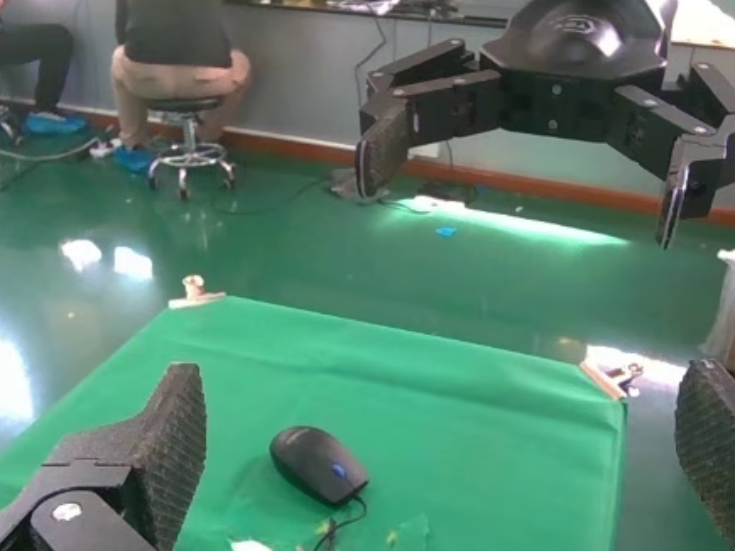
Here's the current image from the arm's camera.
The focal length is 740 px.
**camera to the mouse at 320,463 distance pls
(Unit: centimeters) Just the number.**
67.9

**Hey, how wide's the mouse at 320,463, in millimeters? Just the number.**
58

